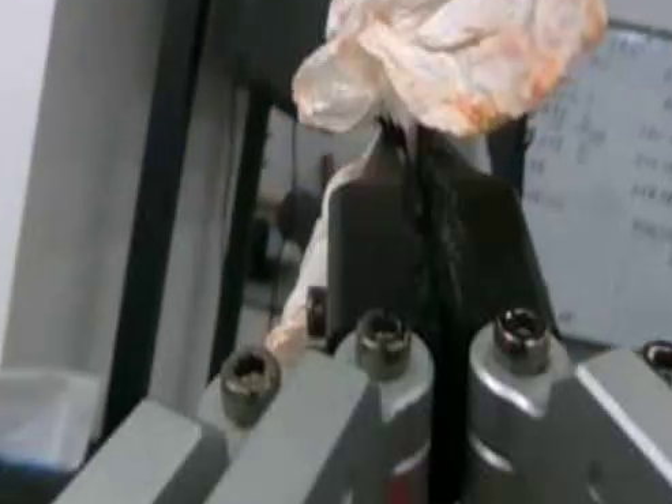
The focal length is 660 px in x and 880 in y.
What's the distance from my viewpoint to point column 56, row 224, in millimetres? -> 769 millimetres
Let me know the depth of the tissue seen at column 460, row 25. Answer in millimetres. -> 120 millimetres
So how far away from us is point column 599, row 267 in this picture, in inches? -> 112.0 inches
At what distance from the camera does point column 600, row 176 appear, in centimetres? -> 282.7 centimetres
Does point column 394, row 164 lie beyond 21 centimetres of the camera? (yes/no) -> No
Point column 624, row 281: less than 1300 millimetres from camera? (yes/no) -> No
